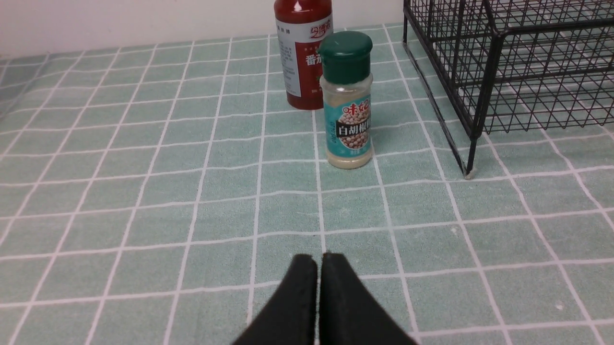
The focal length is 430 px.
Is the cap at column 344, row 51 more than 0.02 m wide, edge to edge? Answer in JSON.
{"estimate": true}
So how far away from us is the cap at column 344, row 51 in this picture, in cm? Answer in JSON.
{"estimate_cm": 29.1}
